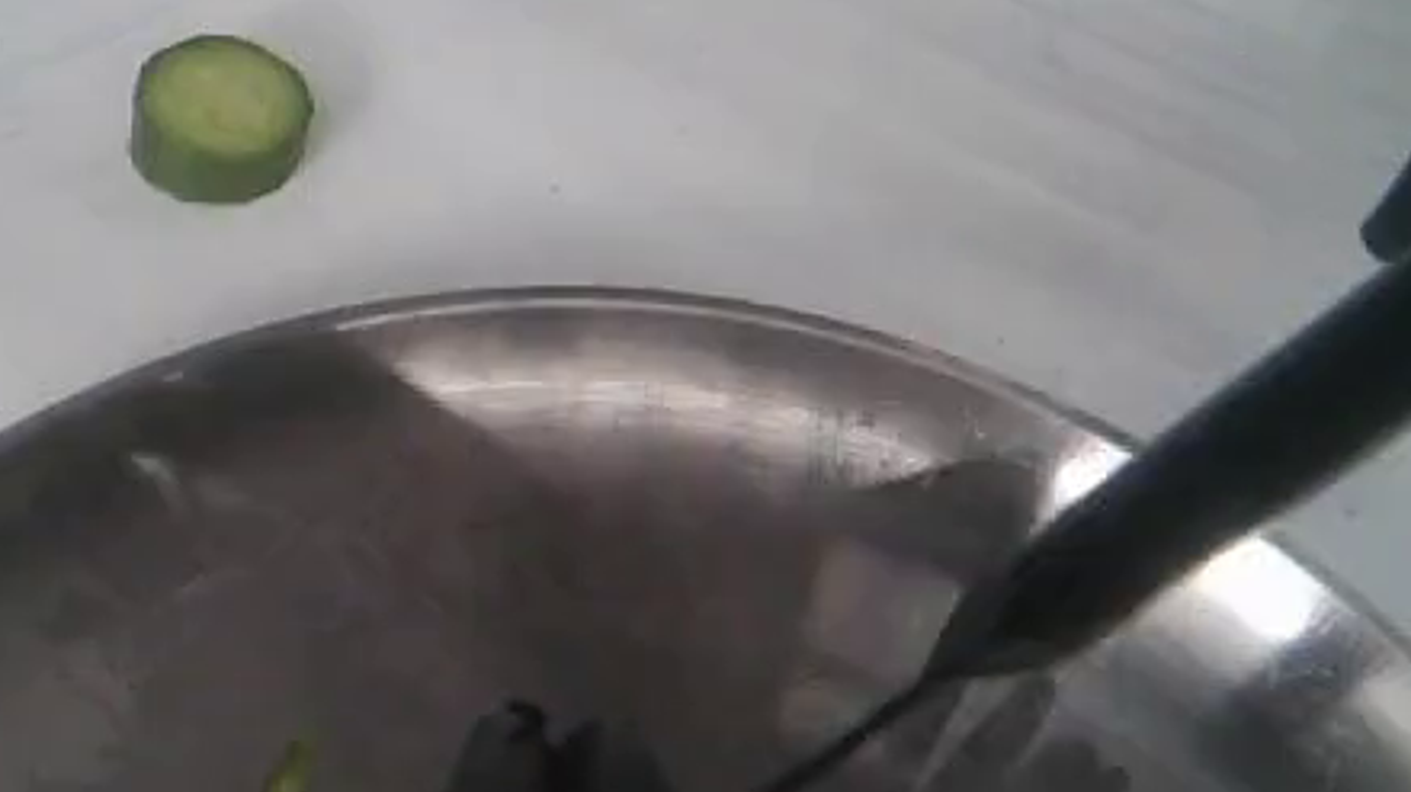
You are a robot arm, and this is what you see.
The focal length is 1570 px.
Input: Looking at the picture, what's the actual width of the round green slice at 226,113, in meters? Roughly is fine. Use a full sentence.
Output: For the round green slice at 226,113, the width is 0.03 meters.
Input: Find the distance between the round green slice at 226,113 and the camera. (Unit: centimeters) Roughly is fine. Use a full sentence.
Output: The round green slice at 226,113 sits 25 centimeters from the camera.
